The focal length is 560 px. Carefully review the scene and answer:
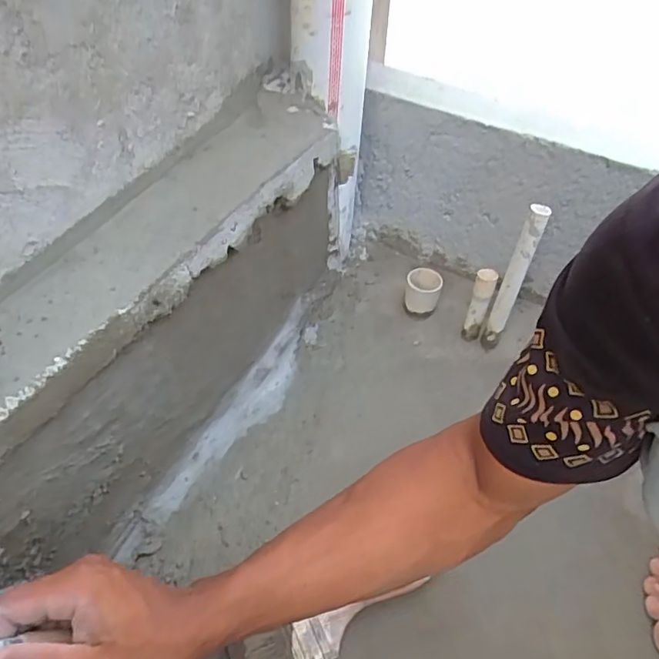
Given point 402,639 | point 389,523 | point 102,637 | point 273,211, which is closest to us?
point 102,637

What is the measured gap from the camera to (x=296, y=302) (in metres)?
0.712

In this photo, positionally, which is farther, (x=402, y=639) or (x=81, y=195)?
(x=402, y=639)

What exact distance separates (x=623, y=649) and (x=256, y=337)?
0.479 meters

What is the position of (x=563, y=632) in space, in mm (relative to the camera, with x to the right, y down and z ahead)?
(220, 284, 523)

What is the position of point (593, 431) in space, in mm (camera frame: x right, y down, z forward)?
(148, 57, 312)

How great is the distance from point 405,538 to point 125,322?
0.264m

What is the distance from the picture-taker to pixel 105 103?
17.19 inches

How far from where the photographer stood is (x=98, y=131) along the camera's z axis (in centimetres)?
44.6

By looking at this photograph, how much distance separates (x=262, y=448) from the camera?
0.631 meters

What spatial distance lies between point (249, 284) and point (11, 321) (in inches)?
9.55

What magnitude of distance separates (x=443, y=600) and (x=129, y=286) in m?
0.410

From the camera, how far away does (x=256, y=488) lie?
1.962 ft

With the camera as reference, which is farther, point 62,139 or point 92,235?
point 92,235

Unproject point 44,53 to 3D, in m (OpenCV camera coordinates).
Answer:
(-0.194, -0.188, 0.381)

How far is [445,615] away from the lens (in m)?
0.530

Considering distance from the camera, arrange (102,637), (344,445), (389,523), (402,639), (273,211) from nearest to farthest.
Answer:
(102,637) → (389,523) → (402,639) → (273,211) → (344,445)

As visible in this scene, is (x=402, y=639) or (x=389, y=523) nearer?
(x=389, y=523)

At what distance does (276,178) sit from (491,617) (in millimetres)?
471

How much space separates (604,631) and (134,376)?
1.603 ft

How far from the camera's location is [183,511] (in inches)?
22.70

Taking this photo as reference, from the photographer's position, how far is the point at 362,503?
409mm

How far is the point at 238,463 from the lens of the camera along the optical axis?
61.5 cm
